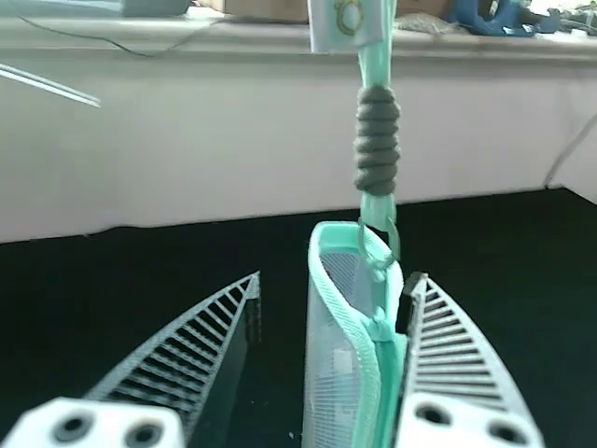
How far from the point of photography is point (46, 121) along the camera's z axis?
22.49 inches

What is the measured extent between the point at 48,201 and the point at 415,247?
1.769ft

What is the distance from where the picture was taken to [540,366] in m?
0.437

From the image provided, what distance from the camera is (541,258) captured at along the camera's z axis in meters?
0.604

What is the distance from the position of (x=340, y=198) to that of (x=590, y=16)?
47.2cm

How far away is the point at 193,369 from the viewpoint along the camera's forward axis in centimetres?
9.5

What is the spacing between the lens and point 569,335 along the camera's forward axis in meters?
0.478

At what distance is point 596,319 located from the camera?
0.502 m

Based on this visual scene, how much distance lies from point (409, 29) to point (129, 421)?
0.618 m

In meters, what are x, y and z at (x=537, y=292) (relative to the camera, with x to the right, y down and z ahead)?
(0.304, 0.088, 0.539)

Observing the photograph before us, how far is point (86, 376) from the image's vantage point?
0.400 meters

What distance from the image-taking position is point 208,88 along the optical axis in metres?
0.602

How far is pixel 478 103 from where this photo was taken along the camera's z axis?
65.7 centimetres

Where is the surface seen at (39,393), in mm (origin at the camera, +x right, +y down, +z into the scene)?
(-236, 154, 384)

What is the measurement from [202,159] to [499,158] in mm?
497

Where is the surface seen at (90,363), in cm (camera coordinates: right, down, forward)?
(-20.4, 13.7, 41.4)

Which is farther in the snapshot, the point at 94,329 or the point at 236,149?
the point at 236,149

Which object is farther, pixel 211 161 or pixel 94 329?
pixel 211 161

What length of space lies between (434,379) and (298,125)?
59.8cm

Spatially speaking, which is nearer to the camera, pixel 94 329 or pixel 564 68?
pixel 94 329

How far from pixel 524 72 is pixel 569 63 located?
0.079 meters
